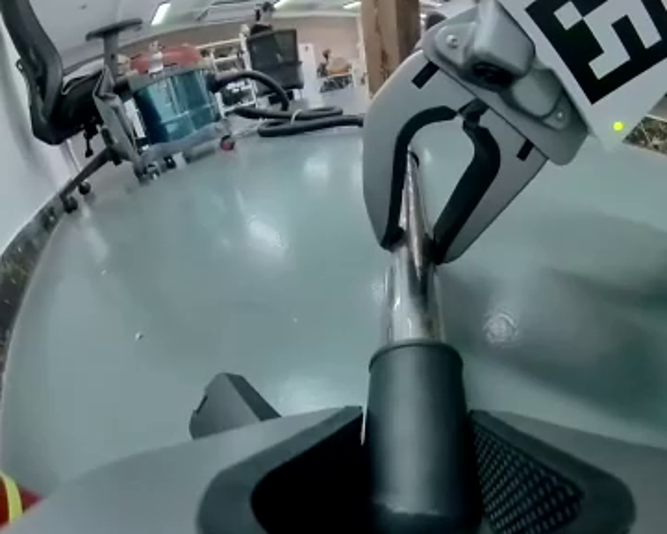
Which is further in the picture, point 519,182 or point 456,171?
point 456,171

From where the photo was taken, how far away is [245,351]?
0.239 meters

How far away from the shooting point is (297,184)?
0.566 m

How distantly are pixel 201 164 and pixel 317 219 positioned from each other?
0.822 m

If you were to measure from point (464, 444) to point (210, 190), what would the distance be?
738 millimetres

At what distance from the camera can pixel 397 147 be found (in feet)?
0.454

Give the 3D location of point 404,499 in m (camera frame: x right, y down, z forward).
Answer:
(0.017, 0.069, 0.066)

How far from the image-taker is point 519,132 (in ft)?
0.381

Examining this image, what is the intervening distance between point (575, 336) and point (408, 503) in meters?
0.190

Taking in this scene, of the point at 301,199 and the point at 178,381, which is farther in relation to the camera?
the point at 301,199

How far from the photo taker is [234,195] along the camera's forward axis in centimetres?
59.5

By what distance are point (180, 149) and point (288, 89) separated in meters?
2.428

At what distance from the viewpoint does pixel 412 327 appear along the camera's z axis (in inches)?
4.27

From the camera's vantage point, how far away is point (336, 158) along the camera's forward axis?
2.226 ft

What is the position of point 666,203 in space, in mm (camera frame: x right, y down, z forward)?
(551, -124, 254)

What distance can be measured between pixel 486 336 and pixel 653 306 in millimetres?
176

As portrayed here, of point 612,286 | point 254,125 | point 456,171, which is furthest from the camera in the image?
point 254,125

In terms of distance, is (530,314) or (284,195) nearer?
(530,314)

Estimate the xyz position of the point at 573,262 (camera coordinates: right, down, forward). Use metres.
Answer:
(0.245, -0.007, 0.219)

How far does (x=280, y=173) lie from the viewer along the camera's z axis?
0.658 meters

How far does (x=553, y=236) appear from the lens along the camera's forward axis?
0.261 metres

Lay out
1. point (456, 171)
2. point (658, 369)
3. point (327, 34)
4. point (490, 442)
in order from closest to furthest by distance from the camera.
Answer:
point (490, 442), point (658, 369), point (456, 171), point (327, 34)

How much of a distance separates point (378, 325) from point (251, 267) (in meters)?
0.186
